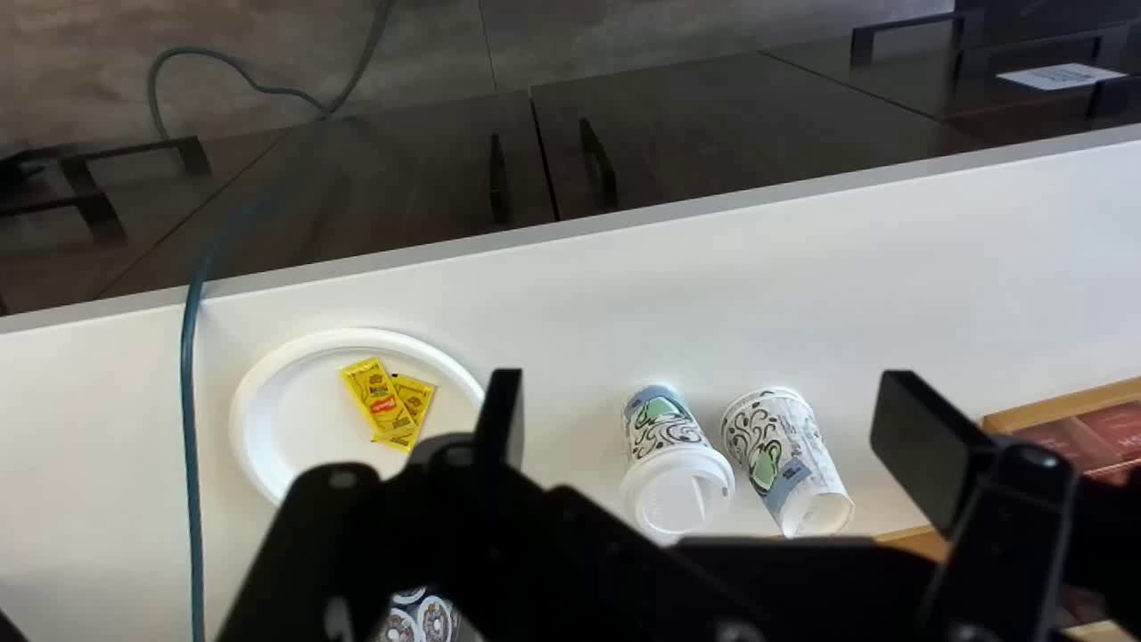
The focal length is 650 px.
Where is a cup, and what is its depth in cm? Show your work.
Position in the image: (770, 433)
Edge pixels: (749, 481), (825, 448)
Size in pixels = sqrt((825 - 749)^2 + (481 - 448)^2) = 83 px
True size: about 7.0 cm
Depth = focal length * true size / size in pixels = 650 * 7.0 / 83 = 54.8 cm
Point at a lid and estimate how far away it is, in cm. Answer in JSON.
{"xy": [679, 484], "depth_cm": 49.6}
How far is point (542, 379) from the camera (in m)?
0.584
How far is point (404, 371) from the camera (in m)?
0.564
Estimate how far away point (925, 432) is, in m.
0.136
